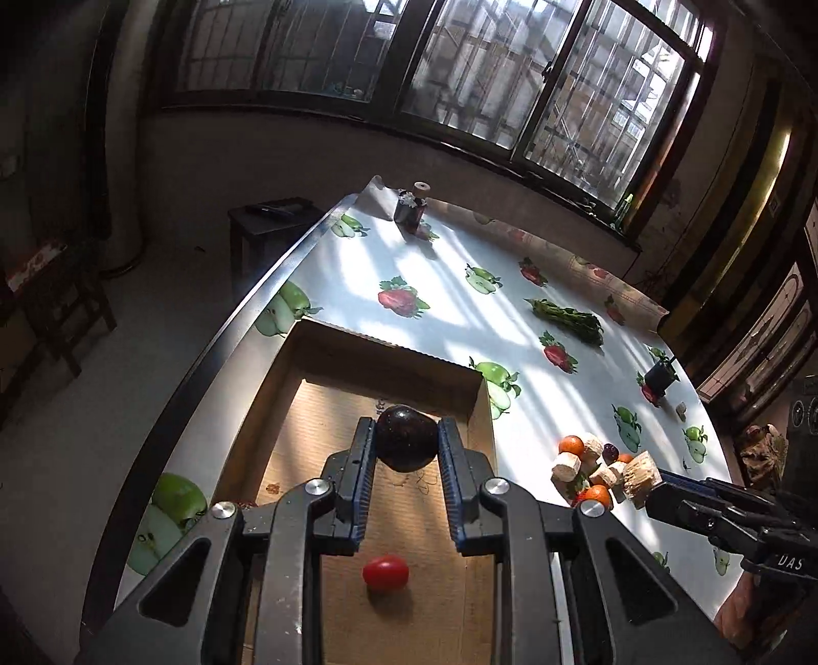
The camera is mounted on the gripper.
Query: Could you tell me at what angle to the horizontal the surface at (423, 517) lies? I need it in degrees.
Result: ~2°
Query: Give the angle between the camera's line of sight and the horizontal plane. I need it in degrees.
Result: ~40°
